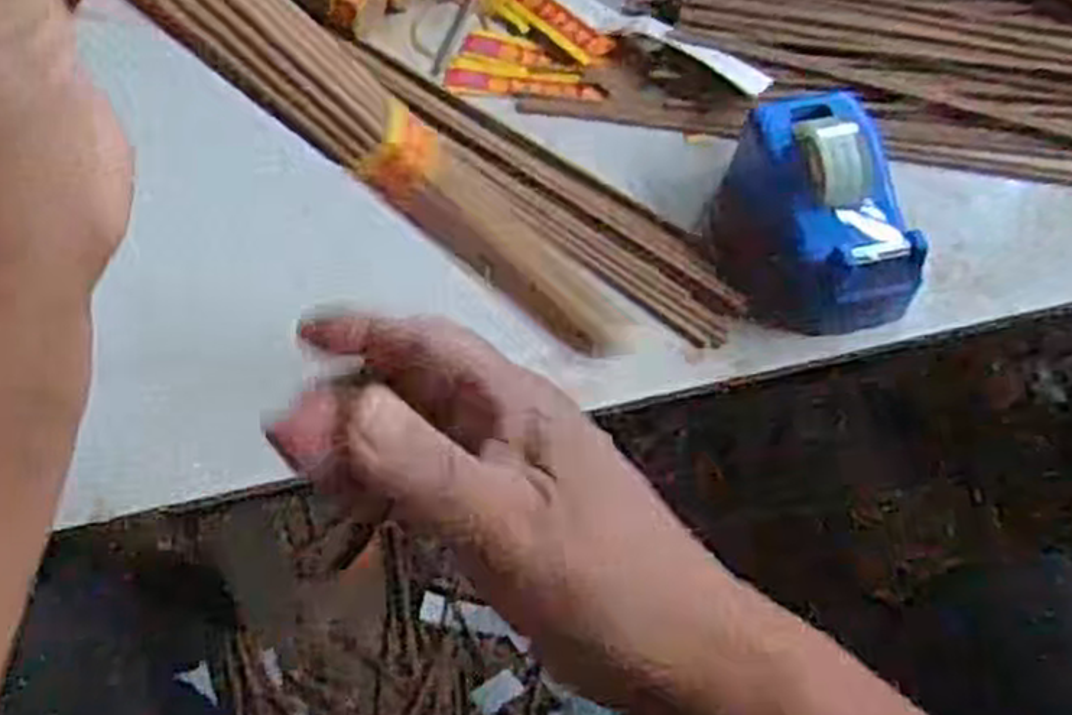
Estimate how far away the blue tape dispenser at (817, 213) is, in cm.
49.6
